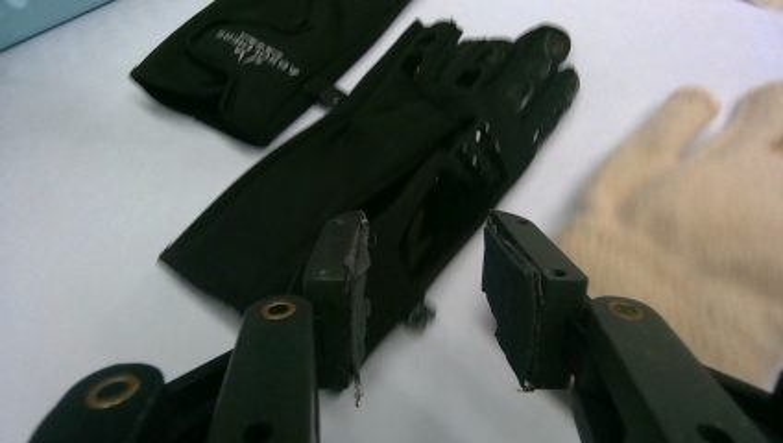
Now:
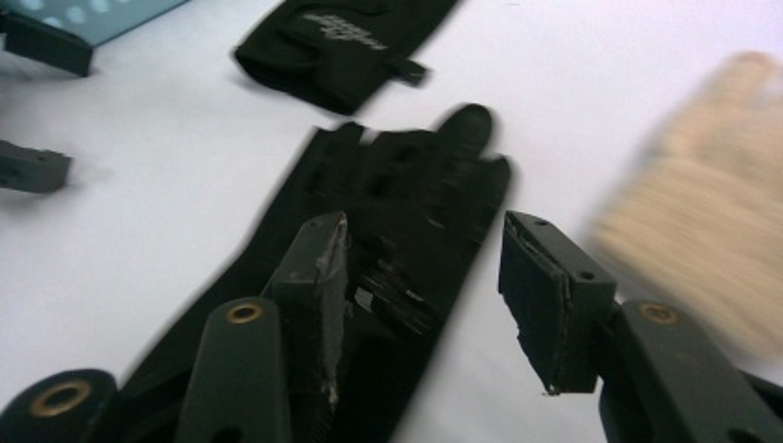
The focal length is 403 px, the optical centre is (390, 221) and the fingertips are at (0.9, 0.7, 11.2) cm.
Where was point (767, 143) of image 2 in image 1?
[690, 202]
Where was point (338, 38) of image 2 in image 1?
[250, 61]
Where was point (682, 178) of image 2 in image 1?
[598, 239]
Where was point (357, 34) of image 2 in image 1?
[272, 56]
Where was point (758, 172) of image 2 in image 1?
[678, 236]
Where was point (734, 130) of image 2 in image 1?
[662, 182]
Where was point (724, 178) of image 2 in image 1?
[641, 241]
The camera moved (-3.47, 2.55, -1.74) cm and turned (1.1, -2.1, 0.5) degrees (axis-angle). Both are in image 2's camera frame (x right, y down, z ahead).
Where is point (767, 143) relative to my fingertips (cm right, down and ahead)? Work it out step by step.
In image 1: (690, 202)
Lens distortion: small
Corrected for the turn = (690, 202) rotated by (-1.1, 2.1, -0.5) degrees = (713, 207)
Disparity in y = 207 - 143 = 64 px
Pixels from centre = 207 - 221 = -14 px
Depth = (focal length * move down - pixels from centre * move ahead) / disparity = (403 * 2.55 - (-14) * (-1.74)) / 64 = (1027.65 - 24.36) / 64 = 1003.29 / 64 = 15.7 cm
Right of the camera = (x - centre x) * depth / focal length = (767 - 390) * 15.7 / 403 = 14.7 cm
Down from the camera = (y - centre y) * depth / focal length = (143 - 221) * 15.7 / 403 = -3.0 cm
From the fingertips = (right, down, depth) - fingertips = (14.7, -3.0, 15.7) - (0.9, 0.7, 11.2) = (13.8, -3.7, 4.5) cm
Is that point where the fingertips would close? no
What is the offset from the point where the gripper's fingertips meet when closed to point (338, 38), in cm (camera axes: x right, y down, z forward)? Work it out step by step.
In image 1: (250, 61)
Lens distortion: small
Corrected for the turn = (250, 61) rotated by (-1.1, 2.1, -0.5) degrees = (266, 73)
Disparity in x = 266 - 338 = -72 px
Pixels from centre = 266 - 390 = -124 px
Depth = (focal length * move right - pixels from centre * move ahead) / disparity = (403 * (-3.47) - (-124) * (-1.74)) / (-72) = (-1398.41 - 215.76) / (-72) = -1614.17 / (-72) = 22.4 cm
Right of the camera = (x - centre x) * depth / focal length = (338 - 390) * 22.4 / 403 = -2.9 cm
Down from the camera = (y - centre y) * depth / focal length = (38 - 221) * 22.4 / 403 = -10.2 cm
From the fingertips = (right, down, depth) - fingertips = (-2.9, -10.2, 22.4) - (0.9, 0.7, 11.2) = (-3.8, -10.9, 11.2) cm
Is that point where the fingertips would close? no
